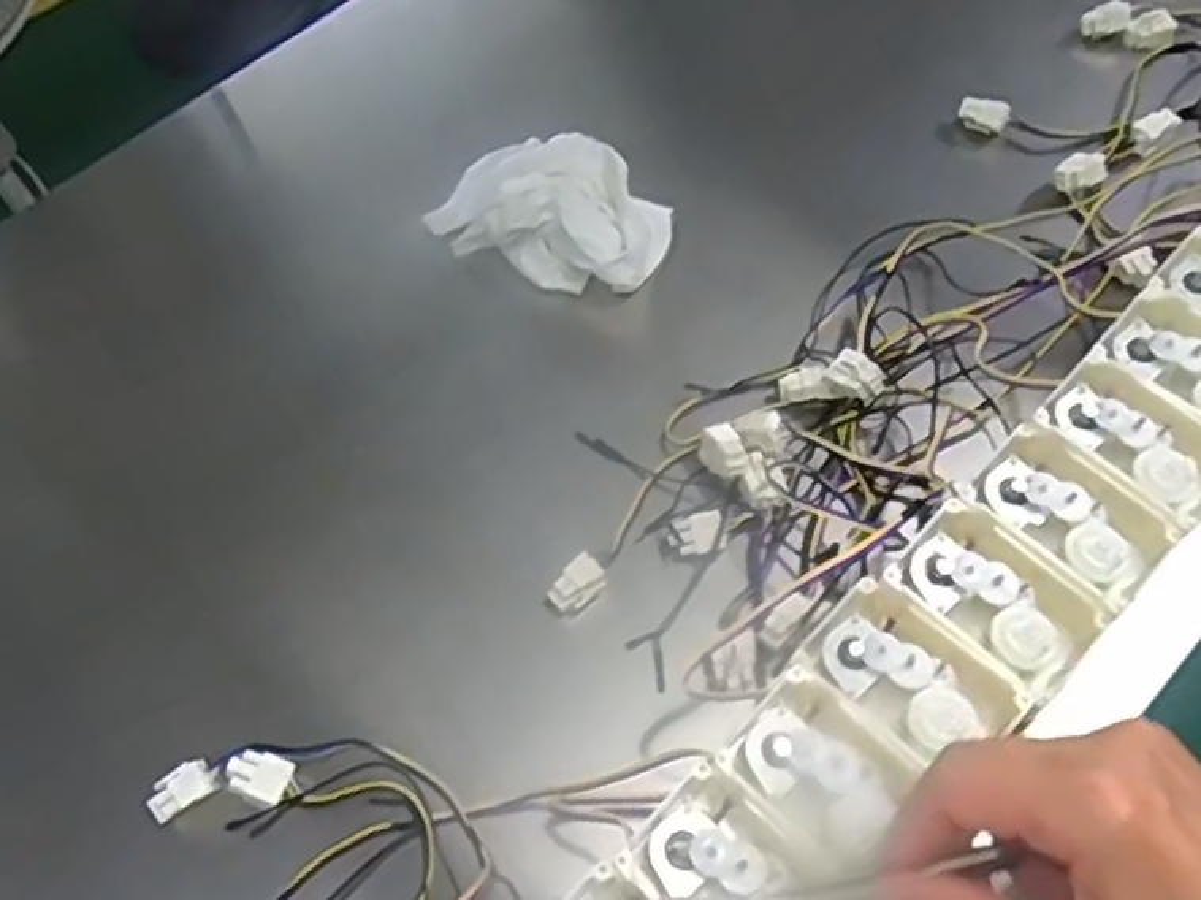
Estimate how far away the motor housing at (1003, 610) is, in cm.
43.3
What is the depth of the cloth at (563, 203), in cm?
73.8
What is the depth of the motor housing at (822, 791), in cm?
39.8
